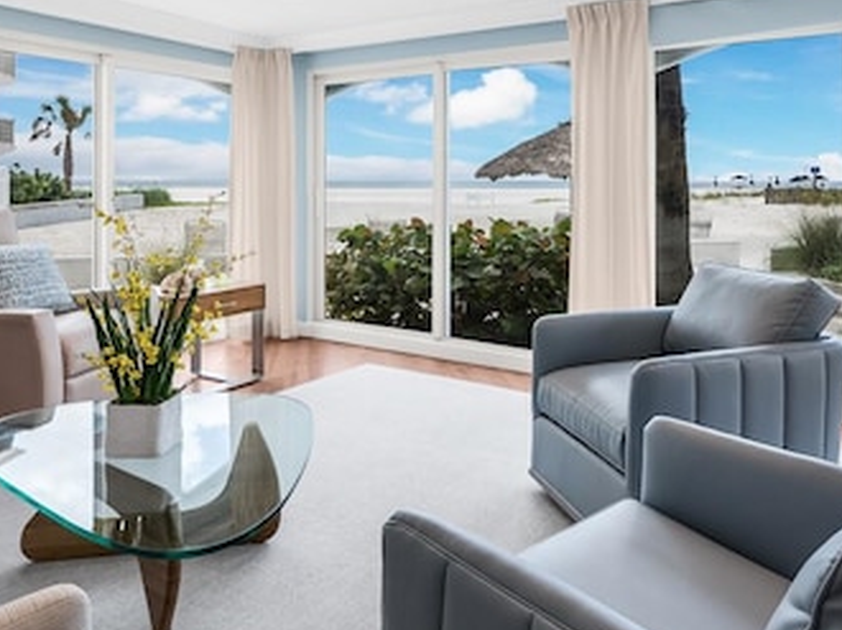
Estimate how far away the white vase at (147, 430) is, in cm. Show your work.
Edge pixels: (104, 427), (182, 427)
Real span ≈ 22.9 cm
Span in the image = 182 - 104 = 78 px
Focal length ≈ 730 px
Distance = focal length * real span / span in the image = 730 * 22.9 / 78 = 214.3 cm
